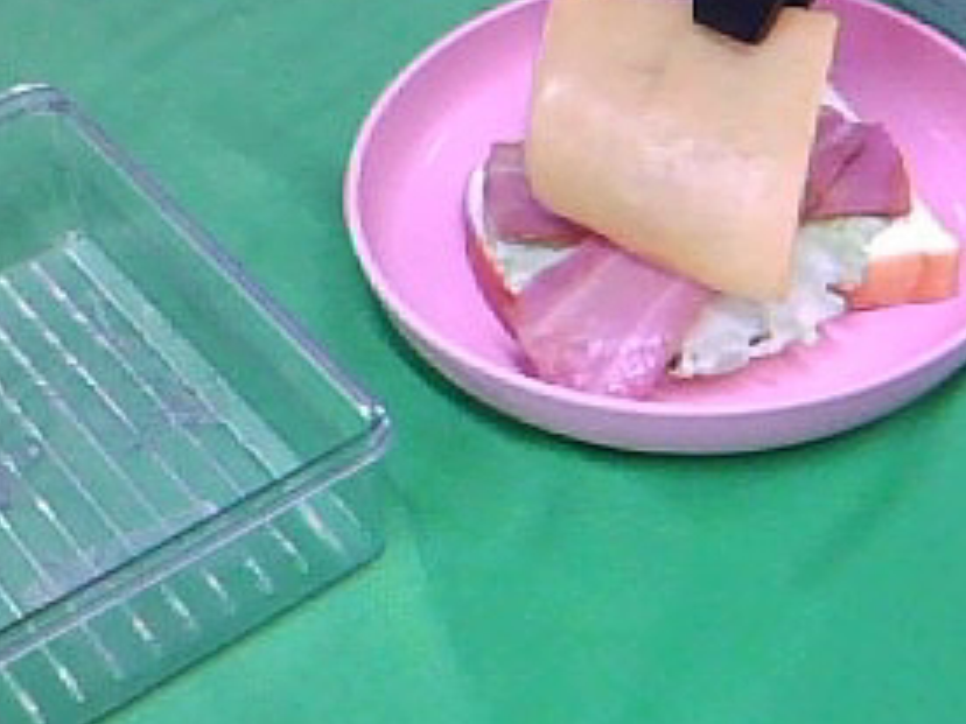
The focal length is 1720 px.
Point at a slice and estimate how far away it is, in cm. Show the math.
Location: (666, 145)
Edges: (532, 107), (807, 158)
Apparent span = √((807 − 532)² + (158 − 107)²) = 280 px
True span ≈ 7.8 cm
Distance = focal length × true span / apparent span = 1720 × 7.8 / 280 = 47.9 cm
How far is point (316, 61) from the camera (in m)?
0.612
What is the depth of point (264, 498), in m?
0.417
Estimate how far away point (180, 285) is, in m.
0.507
